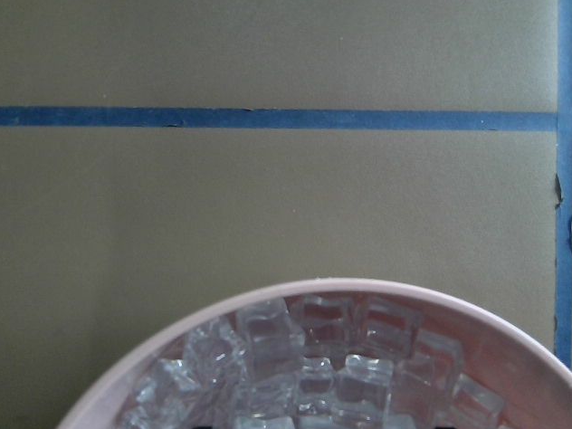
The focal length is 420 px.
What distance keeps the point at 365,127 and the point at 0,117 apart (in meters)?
0.188

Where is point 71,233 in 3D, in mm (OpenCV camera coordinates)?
(-111, 10, 215)

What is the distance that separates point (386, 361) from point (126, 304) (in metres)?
0.133

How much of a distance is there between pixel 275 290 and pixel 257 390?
0.217 feet

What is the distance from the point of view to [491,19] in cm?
22.5

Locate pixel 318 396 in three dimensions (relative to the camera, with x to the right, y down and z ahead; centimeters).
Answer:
(1.3, 7.4, 16.9)

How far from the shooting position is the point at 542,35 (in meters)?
0.227

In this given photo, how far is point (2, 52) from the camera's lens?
21.1 centimetres

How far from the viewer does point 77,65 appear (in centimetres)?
21.3

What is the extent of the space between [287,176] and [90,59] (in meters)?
0.117

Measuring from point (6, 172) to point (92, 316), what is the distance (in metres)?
0.086

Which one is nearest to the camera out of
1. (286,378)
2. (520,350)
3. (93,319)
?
(520,350)

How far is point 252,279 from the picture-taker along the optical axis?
22.1 centimetres

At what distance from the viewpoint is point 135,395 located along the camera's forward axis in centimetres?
16.1

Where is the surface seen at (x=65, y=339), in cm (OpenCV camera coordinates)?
(-11.4, 6.5, 21.6)

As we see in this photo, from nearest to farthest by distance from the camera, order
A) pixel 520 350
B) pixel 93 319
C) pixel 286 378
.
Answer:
pixel 520 350, pixel 286 378, pixel 93 319

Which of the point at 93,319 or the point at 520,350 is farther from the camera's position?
the point at 93,319

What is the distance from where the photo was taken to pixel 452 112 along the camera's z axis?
22.5cm

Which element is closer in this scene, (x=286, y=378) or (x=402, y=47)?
(x=286, y=378)

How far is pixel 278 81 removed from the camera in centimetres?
21.9

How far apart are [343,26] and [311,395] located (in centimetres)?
18.1

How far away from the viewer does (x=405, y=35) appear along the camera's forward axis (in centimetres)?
22.3

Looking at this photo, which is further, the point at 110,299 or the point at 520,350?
the point at 110,299
